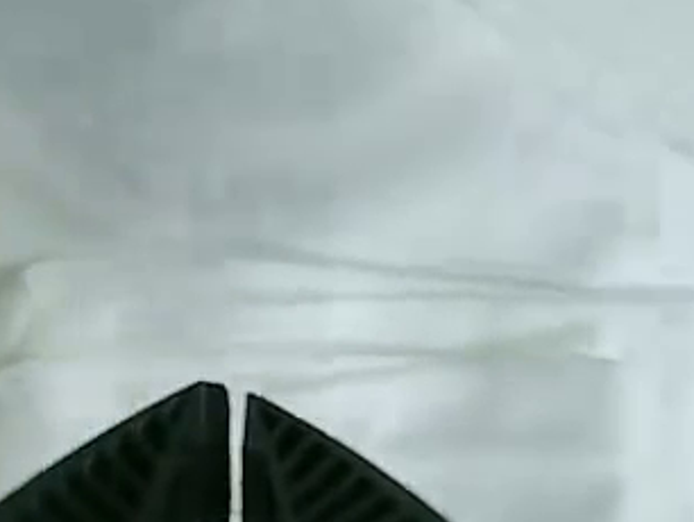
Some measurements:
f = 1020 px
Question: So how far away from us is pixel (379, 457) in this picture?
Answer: Approx. 6.7 inches.

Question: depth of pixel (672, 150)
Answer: Approx. 6.9 inches.

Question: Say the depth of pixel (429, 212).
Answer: Approx. 6.7 inches.

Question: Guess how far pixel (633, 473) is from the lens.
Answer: Approx. 6.9 inches.

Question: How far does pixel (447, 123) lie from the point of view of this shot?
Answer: Approx. 6.7 inches.

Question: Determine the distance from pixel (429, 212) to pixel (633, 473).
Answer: Approx. 2.2 inches.

